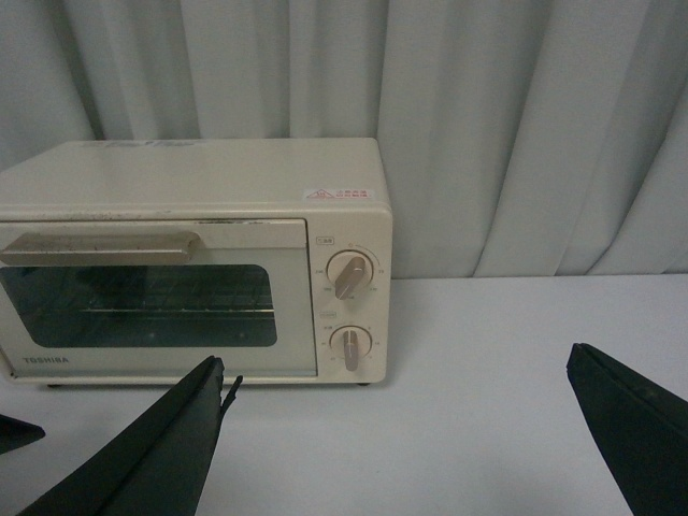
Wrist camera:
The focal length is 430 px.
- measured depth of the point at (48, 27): 43 cm.
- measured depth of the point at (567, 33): 40 cm.
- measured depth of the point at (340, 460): 37 cm.
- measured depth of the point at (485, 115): 48 cm.
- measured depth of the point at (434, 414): 41 cm.
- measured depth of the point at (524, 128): 46 cm.
